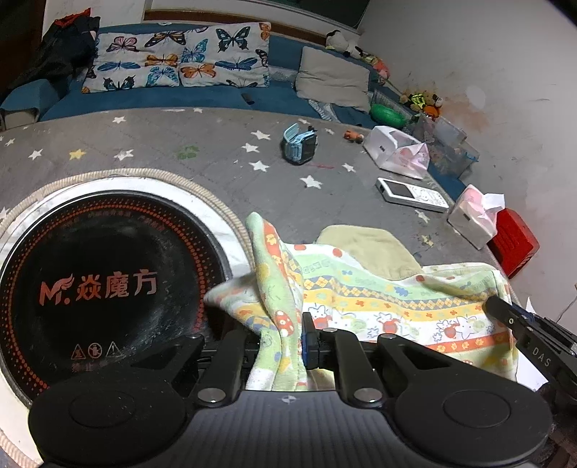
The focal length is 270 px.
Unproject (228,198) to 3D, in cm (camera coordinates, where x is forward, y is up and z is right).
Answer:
(28.1, 6.0, -6.7)

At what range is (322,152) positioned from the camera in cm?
41.5

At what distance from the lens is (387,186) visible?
0.385 m

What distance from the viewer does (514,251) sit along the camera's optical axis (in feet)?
3.258

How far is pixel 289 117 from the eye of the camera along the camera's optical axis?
47.4 centimetres

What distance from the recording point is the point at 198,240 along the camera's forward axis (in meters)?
0.239

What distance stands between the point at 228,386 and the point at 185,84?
5.469ft

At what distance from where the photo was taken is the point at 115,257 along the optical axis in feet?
0.656

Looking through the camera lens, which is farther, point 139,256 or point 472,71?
point 472,71

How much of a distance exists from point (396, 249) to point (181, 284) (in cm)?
22.9

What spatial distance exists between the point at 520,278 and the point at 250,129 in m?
1.502

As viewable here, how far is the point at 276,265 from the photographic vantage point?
0.495 feet

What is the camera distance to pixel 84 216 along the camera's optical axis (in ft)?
0.688

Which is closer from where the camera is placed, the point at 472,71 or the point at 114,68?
the point at 114,68

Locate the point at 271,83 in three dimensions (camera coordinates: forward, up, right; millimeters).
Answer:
(1597, 1192, -132)

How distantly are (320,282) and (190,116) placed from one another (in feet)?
1.150

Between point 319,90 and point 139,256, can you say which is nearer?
point 139,256

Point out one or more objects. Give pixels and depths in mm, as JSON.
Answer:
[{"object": "black round cooktop", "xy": [97, 288], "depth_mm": 177}, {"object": "grey star-print table", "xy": [216, 159], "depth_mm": 318}, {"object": "small patterned garment", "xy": [378, 302], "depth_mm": 220}, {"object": "blue toy watch", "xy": [300, 144], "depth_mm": 341}, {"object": "pale yellow-green cloth", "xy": [368, 248], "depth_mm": 277}]
